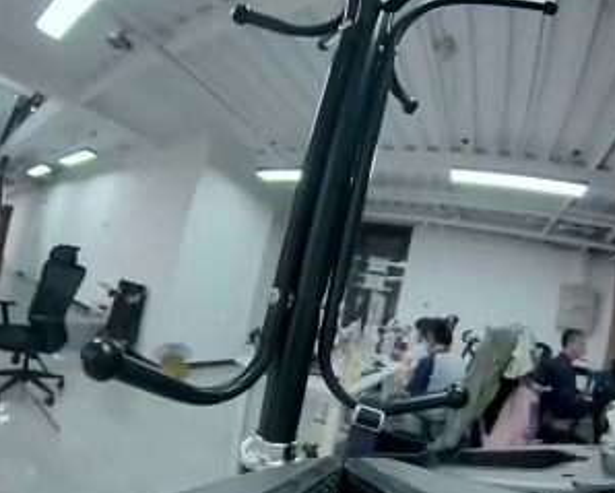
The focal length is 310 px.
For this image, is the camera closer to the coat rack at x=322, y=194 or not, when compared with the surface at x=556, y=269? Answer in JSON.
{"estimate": true}
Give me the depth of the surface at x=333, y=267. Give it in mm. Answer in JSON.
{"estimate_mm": 234}
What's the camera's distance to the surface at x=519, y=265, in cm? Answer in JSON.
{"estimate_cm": 357.0}
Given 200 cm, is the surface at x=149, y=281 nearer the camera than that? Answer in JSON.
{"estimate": false}
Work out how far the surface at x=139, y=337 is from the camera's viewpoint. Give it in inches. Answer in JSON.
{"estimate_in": 130.6}
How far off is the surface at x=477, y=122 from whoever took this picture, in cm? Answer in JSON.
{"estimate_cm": 246.3}
